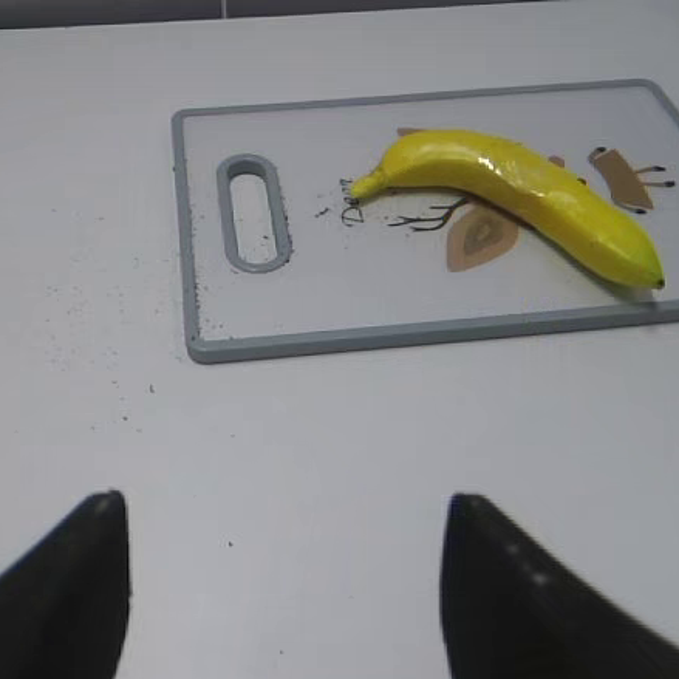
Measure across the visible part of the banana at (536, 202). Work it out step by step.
True size ≈ 16.3 cm
Edge pixels: (386, 154), (650, 240)
Apparent size = √((650 − 386)² + (240 − 154)²) = 278 px
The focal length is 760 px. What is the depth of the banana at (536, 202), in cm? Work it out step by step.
Distance = focal length × true size ÷ apparent size = 760 × 16.3 ÷ 278 = 44.6 cm
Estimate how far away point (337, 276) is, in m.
0.45
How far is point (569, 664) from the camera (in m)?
0.07
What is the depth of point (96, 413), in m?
0.40
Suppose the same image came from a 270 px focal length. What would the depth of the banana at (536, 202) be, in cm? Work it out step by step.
Distance = focal length × true size ÷ apparent size = 270 × 16.3 ÷ 278 = 15.8 cm
